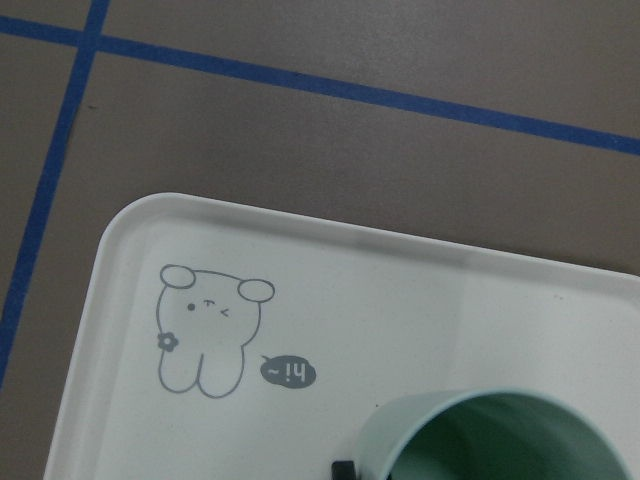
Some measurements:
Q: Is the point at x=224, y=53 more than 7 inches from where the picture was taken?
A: Yes
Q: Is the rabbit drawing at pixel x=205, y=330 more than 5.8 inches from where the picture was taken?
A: Yes
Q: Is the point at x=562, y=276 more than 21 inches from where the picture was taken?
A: No
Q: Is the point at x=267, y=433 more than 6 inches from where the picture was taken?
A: Yes
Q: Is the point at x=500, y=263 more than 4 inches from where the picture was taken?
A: Yes
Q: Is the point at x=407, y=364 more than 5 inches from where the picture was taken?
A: Yes
